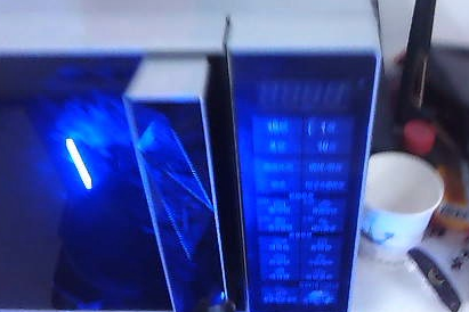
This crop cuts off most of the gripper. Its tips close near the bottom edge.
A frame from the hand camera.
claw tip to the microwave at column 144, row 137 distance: 163 mm
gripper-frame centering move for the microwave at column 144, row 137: 51 mm to the left; 62 mm down
